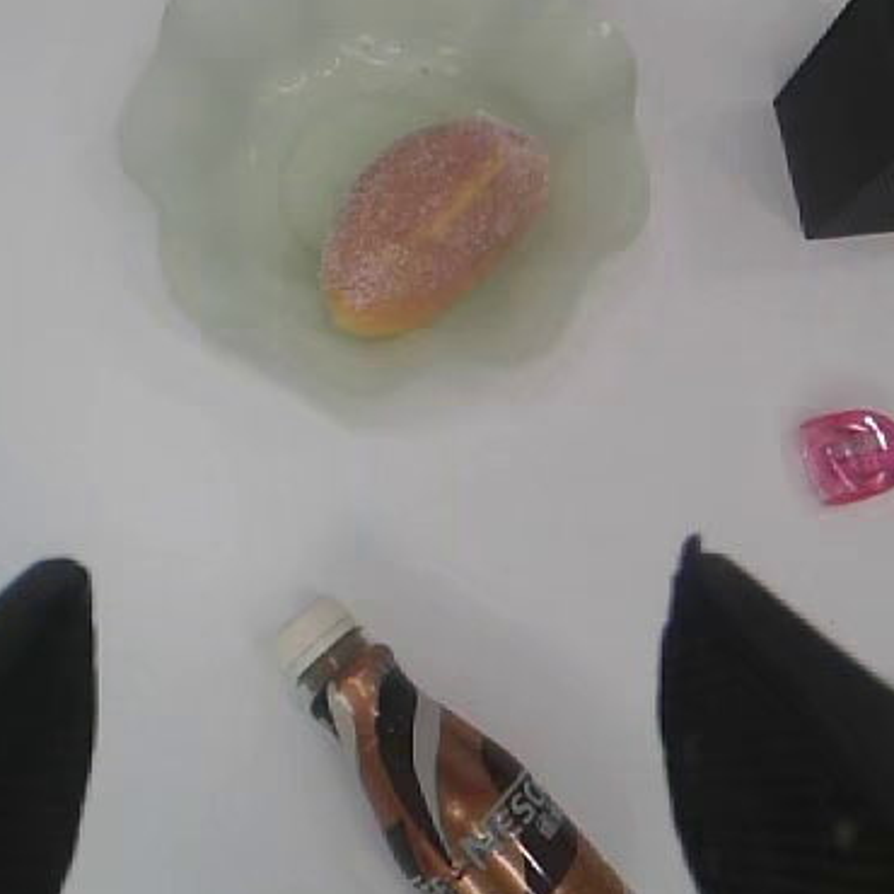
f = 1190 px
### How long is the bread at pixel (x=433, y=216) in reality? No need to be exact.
109mm

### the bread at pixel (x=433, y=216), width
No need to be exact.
65mm

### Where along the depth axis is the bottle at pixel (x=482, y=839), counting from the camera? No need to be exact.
407mm

